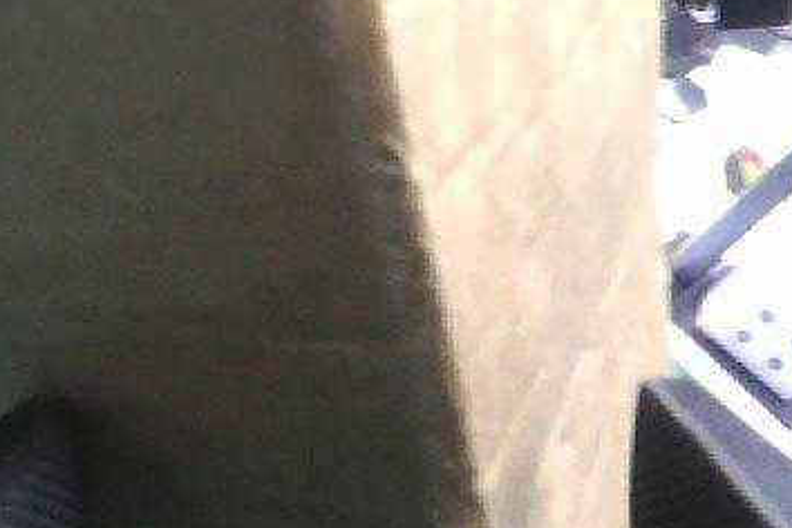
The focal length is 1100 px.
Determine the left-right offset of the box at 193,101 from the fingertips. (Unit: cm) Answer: left 1.5
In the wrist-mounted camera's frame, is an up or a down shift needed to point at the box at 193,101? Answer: up
